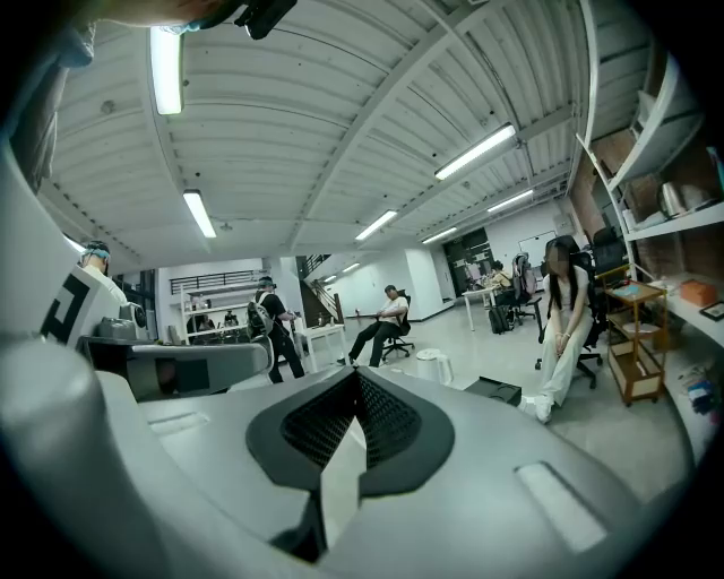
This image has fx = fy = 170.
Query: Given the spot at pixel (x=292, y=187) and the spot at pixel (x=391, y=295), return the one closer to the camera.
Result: spot at pixel (x=292, y=187)
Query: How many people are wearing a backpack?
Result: One
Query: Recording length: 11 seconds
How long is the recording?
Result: 11 seconds
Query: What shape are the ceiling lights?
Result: Long, thin rectangles
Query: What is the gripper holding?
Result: The gripper doesn't appear to be holding anything.
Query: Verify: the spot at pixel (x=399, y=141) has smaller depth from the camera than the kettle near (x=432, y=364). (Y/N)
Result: N
